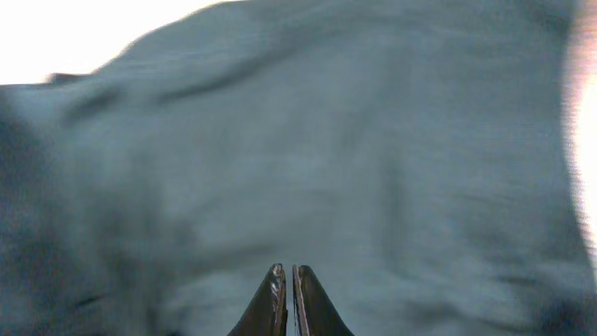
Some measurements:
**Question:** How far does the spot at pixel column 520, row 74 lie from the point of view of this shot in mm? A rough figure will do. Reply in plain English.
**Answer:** Looking through the camera, the spot at pixel column 520, row 74 is about 154 mm away.

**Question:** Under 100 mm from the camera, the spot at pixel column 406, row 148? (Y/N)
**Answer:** N

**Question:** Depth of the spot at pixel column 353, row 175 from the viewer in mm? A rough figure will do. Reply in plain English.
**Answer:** Relative to the camera, the spot at pixel column 353, row 175 sits at a depth of 191 mm.

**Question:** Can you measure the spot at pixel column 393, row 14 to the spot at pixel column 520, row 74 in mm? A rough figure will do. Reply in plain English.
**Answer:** The vector from the spot at pixel column 393, row 14 to the spot at pixel column 520, row 74 has a length of 74 mm.

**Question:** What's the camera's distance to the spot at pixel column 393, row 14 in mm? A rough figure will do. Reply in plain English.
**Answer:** Along the camera's viewing axis, the spot at pixel column 393, row 14 is 173 mm out.

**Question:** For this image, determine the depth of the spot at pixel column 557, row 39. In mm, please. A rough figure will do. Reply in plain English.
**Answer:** The range from the camera to the spot at pixel column 557, row 39 is 148 mm.

